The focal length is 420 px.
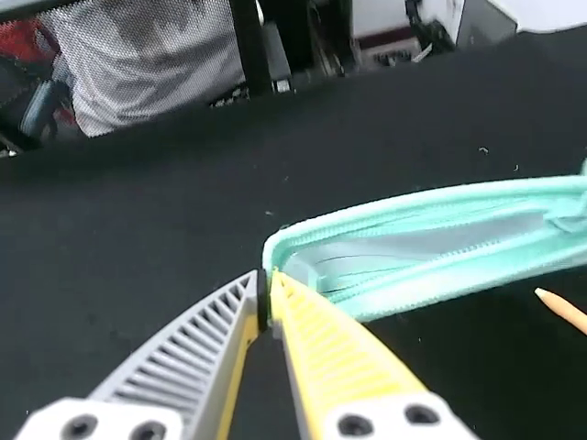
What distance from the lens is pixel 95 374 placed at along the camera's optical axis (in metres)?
0.309

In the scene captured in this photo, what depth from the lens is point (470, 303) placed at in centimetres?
29.9

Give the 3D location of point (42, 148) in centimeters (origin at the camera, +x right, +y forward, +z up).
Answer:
(-27.8, 48.4, 7.7)

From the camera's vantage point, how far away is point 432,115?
41.9 cm

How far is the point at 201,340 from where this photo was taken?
9.5 centimetres

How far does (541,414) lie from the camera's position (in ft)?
0.830

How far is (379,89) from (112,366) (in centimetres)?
36.8

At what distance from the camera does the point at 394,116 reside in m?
0.425

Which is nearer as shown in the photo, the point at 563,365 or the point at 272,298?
the point at 272,298

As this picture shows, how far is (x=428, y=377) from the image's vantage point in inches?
10.88

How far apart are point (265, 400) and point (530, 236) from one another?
0.650 feet

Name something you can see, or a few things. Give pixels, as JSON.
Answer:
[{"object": "pouch", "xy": [431, 234]}]

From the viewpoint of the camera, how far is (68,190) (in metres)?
0.434

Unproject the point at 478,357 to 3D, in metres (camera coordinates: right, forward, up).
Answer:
(0.129, 0.278, -0.094)

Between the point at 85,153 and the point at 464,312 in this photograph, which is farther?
the point at 85,153

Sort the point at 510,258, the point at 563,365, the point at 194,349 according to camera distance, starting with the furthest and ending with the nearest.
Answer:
the point at 563,365 → the point at 510,258 → the point at 194,349

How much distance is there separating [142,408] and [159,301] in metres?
0.277

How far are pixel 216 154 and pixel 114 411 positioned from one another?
373mm
